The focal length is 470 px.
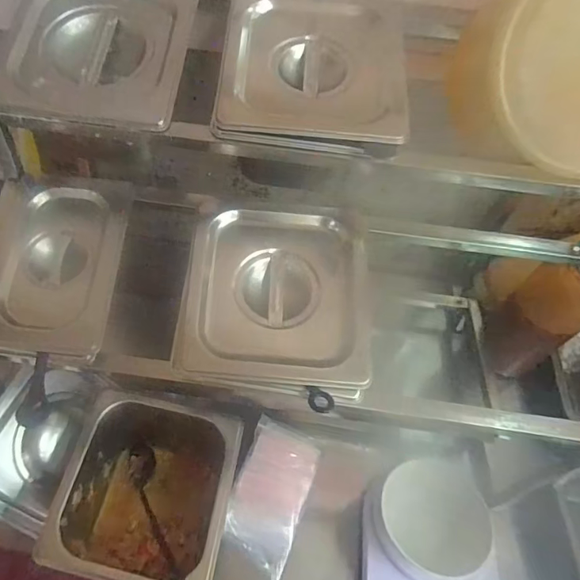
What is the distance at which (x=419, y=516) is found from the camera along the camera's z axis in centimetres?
48.8

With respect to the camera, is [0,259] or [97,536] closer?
[0,259]

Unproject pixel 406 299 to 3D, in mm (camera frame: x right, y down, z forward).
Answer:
(182, 16, 800)

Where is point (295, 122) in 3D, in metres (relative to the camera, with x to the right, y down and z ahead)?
(0.002, -0.142, 0.403)

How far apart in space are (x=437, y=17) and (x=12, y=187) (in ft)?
1.478

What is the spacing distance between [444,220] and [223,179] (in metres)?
0.320

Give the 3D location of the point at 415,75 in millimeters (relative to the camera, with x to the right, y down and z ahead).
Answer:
(126, -224, 514)

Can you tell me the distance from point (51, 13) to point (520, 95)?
40.7cm

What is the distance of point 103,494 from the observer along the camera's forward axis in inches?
19.05

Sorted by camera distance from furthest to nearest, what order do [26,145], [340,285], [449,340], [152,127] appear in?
[449,340], [26,145], [340,285], [152,127]

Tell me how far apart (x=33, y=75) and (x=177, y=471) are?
1.436 ft

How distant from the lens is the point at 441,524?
0.488 meters

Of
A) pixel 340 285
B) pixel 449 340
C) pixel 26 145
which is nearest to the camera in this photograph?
pixel 340 285

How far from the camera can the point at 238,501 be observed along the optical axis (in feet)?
1.690

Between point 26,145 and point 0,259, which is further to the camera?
point 26,145

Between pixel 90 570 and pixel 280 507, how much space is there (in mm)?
207

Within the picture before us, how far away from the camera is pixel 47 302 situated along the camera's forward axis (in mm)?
377

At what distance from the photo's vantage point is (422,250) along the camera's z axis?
30.43 inches

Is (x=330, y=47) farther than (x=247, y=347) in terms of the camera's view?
Yes

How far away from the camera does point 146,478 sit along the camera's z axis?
1.691 feet

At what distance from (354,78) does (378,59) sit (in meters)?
0.029

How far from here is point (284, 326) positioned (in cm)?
41.4

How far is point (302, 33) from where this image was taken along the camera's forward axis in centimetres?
44.6
